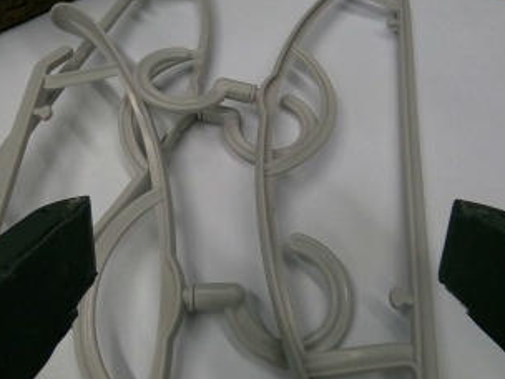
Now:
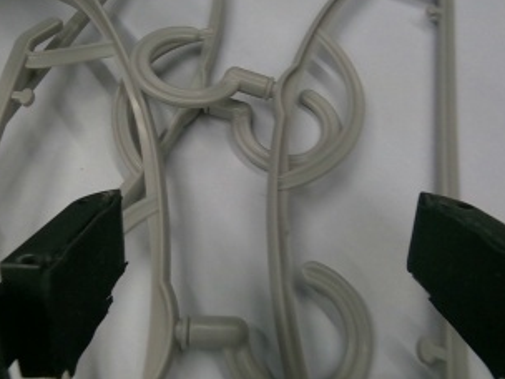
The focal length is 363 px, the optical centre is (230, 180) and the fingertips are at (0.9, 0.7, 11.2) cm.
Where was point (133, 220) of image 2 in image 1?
[143, 208]
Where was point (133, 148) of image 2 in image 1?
[138, 151]
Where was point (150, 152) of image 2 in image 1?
[154, 152]
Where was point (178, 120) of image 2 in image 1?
[176, 126]
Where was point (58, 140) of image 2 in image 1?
[72, 151]
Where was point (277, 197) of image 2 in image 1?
[263, 182]
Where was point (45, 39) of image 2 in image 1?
[59, 64]
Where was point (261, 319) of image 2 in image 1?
[255, 284]
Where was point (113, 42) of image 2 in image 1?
[117, 63]
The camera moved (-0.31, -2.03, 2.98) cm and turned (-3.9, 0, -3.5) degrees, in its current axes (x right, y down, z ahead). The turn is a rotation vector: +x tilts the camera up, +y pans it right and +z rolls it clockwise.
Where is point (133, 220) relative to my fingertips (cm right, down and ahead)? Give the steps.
Match in image 1: (143, 208)
Lens distortion: small
With the camera's turn undone = (143, 208) rotated by (3.9, 0, 3.5) degrees = (142, 178)
Parallax in y = 178 - 220 = -42 px
Pixels from centre = 178 - 180 = -2 px
Depth = (focal length · move down - pixels from centre · move ahead) / parallax = (363 · (-2.03) - (-2) · 2.98) / (-42) = (-736.89 - (-5.96)) / (-42) = -730.93 / (-42) = 17.4 cm
Right of the camera = (x - centre x) · depth / focal length = (133 - 230) · 17.4 / 363 = -4.6 cm
Down from the camera = (y - centre y) · depth / focal length = (220 - 180) · 17.4 / 363 = 1.9 cm
From the fingertips = (right, down, depth) - fingertips = (-4.6, 1.9, 17.4) - (0.9, 0.7, 11.2) = (-5.5, 1.2, 6.2) cm
Between the fingers? no
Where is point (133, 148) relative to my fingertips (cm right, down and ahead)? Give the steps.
Match in image 1: (138, 151)
Lens distortion: small
With the camera's turn undone = (138, 151) rotated by (3.9, 0, 3.5) degrees = (140, 120)
Parallax in y = 120 - 148 = -28 px
Pixels from centre = 120 - 180 = -60 px
Depth = (focal length · move down - pixels from centre · move ahead) / parallax = (363 · (-2.03) - (-60) · 2.98) / (-28) = (-736.89 - (-178.8)) / (-28) = -558.09 / (-28) = 19.9 cm
Right of the camera = (x - centre x) · depth / focal length = (133 - 230) · 19.9 / 363 = -5.3 cm
Down from the camera = (y - centre y) · depth / focal length = (148 - 180) · 19.9 / 363 = -1.8 cm
From the fingertips = (right, down, depth) - fingertips = (-5.3, -1.8, 19.9) - (0.9, 0.7, 11.2) = (-6.2, -2.5, 8.7) cm
Between the fingers? no
